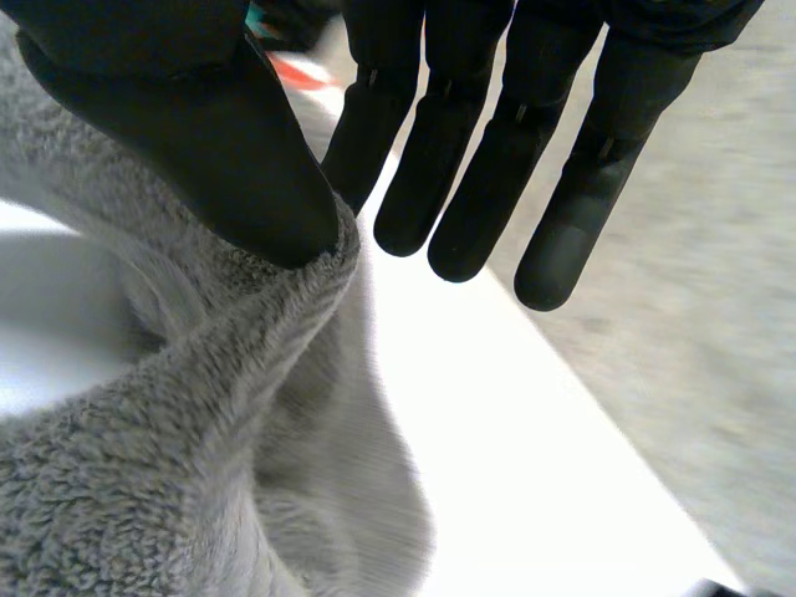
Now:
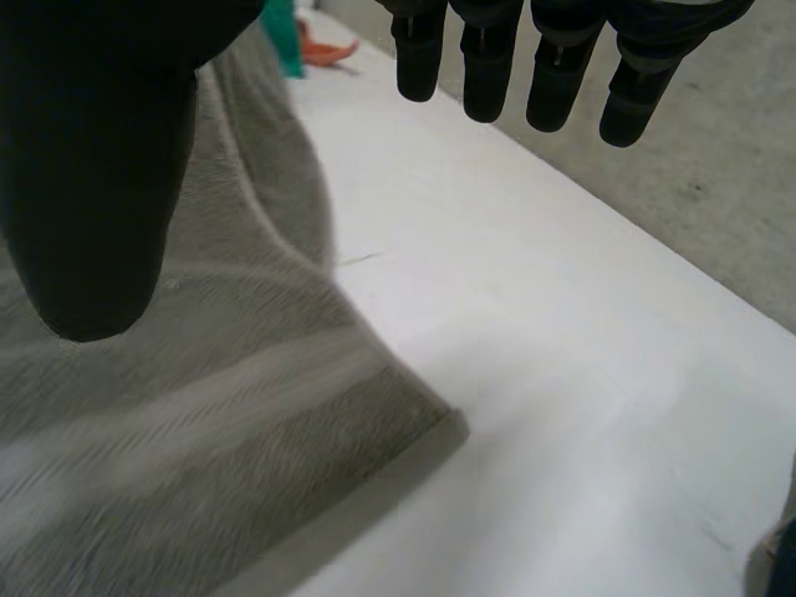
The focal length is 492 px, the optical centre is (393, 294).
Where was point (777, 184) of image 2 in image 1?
[651, 335]
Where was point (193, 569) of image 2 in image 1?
out of view
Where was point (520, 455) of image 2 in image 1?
out of view
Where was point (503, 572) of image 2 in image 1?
out of view
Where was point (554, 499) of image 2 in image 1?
out of view
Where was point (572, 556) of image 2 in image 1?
out of view
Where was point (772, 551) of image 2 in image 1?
out of view
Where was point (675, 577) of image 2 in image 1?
out of view
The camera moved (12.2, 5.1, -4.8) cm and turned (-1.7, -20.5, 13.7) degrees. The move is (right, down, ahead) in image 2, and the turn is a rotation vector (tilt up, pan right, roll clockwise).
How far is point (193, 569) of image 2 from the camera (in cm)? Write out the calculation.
Match in image 1: out of view, so can't triangulate
Depth ~ 19.3 cm
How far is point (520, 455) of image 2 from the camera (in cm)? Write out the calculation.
Match in image 1: out of view, so can't triangulate
Depth ~ 28.5 cm
